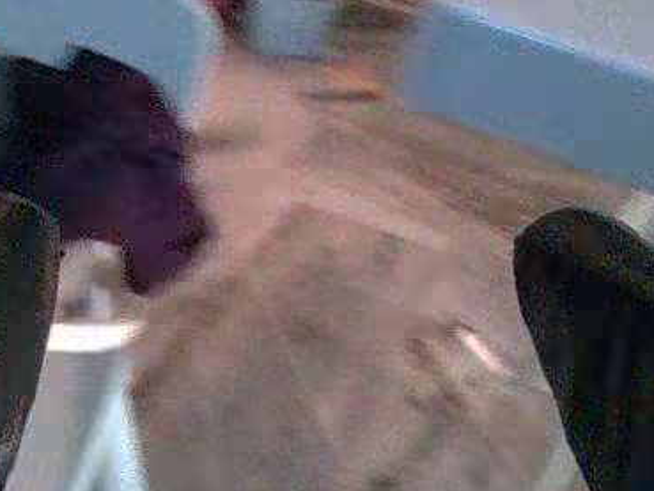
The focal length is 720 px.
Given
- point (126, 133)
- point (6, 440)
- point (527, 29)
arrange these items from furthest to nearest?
point (126, 133), point (527, 29), point (6, 440)

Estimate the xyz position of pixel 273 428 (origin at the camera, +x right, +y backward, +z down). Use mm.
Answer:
(-75, -1014, 248)

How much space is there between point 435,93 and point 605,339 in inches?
8.46

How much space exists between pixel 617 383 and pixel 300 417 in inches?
38.66

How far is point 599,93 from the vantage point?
272 millimetres

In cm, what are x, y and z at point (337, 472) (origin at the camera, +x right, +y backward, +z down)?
(1.1, -98.6, 29.5)

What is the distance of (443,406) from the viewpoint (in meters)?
1.116

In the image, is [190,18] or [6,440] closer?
[6,440]

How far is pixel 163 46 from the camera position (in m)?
0.520

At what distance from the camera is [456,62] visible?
0.921ft

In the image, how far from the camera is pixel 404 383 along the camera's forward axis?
1136 mm

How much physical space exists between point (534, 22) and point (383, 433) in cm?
85.3

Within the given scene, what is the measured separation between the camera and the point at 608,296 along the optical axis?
0.278 ft

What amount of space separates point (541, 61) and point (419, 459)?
0.841 metres

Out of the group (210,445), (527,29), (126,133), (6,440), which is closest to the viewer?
(6,440)

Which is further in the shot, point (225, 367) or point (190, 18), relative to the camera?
point (225, 367)

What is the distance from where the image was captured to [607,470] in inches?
3.43

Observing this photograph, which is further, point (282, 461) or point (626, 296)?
point (282, 461)

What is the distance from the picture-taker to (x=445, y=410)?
111.4 cm

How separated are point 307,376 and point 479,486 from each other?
0.272m

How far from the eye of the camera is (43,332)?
9.3cm

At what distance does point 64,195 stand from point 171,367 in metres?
0.721

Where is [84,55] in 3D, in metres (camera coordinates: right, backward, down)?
(-0.156, -0.444, -0.122)
